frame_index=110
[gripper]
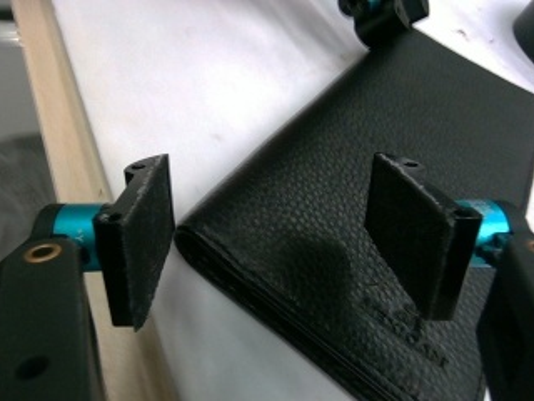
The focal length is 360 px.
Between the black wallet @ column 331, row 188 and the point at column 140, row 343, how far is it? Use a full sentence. The segment joining the point at column 140, row 343 and the black wallet @ column 331, row 188 has a length of 3.1 in.
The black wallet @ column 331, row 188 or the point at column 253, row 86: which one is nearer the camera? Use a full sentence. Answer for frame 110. For the black wallet @ column 331, row 188 versus the point at column 253, row 86, closer to the camera is the black wallet @ column 331, row 188.
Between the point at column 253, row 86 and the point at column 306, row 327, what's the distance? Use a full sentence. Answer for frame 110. The actual distance between the point at column 253, row 86 and the point at column 306, row 327 is close to 4.6 in.
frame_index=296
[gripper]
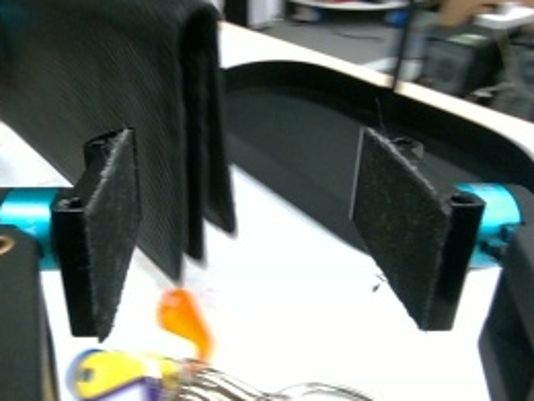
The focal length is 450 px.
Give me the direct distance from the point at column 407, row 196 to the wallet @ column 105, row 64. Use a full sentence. The vector from the point at column 407, row 196 to the wallet @ column 105, row 64 has a length of 4.4 in.
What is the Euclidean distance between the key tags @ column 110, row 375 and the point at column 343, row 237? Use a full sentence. The point at column 343, row 237 lies at a distance from the key tags @ column 110, row 375 of about 6.3 in.
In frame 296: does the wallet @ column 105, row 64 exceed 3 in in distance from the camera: Yes
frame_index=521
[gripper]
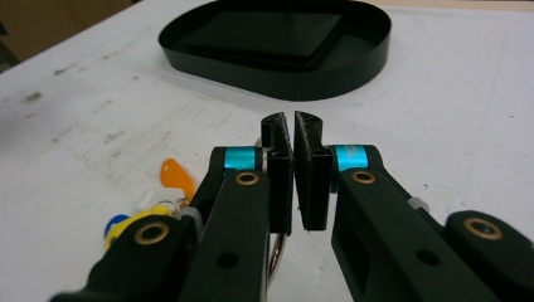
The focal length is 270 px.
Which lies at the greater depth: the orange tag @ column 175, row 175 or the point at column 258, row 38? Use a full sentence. Between the orange tag @ column 175, row 175 and the point at column 258, row 38, the greater distance from the camera belongs to the point at column 258, row 38.
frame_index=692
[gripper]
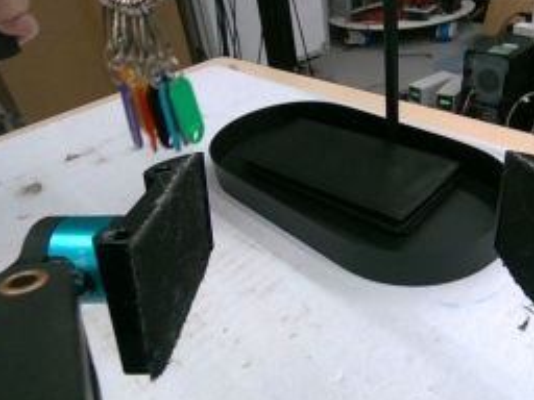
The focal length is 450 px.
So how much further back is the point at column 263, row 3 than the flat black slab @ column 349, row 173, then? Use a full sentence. The point at column 263, row 3 is more remote from the camera than the flat black slab @ column 349, row 173 by 43.0 in.
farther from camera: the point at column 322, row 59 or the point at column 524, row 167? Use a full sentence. Ranking the point at column 322, row 59 and the point at column 524, row 167 by depth, the farther comes out as the point at column 322, row 59.
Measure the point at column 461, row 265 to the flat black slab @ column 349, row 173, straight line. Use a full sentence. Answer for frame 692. The point at column 461, row 265 and the flat black slab @ column 349, row 173 are 5.2 in apart.
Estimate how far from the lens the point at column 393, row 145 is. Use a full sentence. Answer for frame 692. The point at column 393, row 145 is at a depth of 15.8 in.
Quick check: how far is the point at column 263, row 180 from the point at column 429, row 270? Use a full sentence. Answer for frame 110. Between the point at column 263, row 180 and the point at column 429, row 270, the distance is 2.4 in.
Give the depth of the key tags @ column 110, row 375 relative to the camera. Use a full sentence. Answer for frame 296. The key tags @ column 110, row 375 sit 7.8 in from the camera.
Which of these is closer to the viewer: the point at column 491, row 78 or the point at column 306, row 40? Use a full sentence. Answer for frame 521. Of the point at column 491, row 78 and the point at column 306, row 40, the shallower in depth is the point at column 491, row 78.
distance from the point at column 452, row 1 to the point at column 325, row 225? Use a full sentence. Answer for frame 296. Going straight from the point at column 452, row 1 to the point at column 325, row 225 covers 97.2 in.
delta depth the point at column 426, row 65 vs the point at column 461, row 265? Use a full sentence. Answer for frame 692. Relative to the camera, the point at column 426, row 65 is deeper than the point at column 461, row 265 by 84.0 in.
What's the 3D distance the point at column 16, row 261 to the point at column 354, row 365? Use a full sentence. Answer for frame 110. The point at column 16, row 261 and the point at column 354, row 365 sit about 3.3 in from each other.
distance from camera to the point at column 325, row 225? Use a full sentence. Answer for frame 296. From where the picture was taken, the point at column 325, row 225 is about 11.7 in away.
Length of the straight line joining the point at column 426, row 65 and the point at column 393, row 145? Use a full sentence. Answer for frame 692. distance from the point at column 426, row 65 to the point at column 393, row 145 is roughly 88.7 in
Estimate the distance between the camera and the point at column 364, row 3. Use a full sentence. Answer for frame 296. The scene depth at the point at column 364, row 3 is 107.7 in.
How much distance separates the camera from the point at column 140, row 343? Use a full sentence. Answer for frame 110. The camera sees the point at column 140, row 343 at a depth of 3.9 in.
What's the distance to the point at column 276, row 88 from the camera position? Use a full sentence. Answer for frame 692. The camera's distance to the point at column 276, row 88 comes out to 25.0 in.
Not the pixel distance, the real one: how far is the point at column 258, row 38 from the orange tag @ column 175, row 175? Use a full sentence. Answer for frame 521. Between the point at column 258, row 38 and the orange tag @ column 175, row 175, the distance is 7.6 in.
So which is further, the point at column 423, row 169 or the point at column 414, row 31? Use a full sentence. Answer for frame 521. Of the point at column 423, row 169 and the point at column 414, row 31, the one farther from the camera is the point at column 414, row 31.
